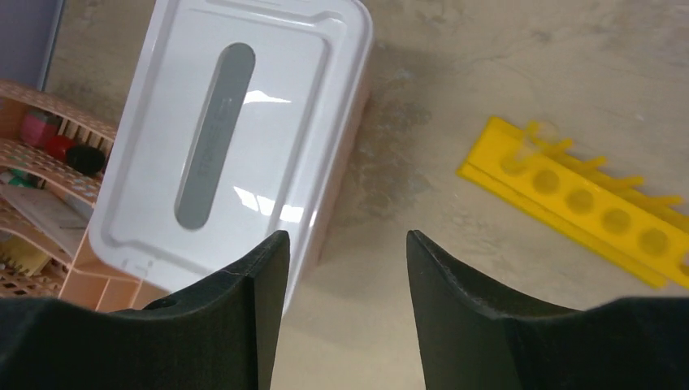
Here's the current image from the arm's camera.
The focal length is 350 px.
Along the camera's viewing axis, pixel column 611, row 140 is 376 millimetres out.
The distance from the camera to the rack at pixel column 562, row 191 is 302 millimetres.
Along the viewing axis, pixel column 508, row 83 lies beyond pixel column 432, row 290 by 301 millimetres.
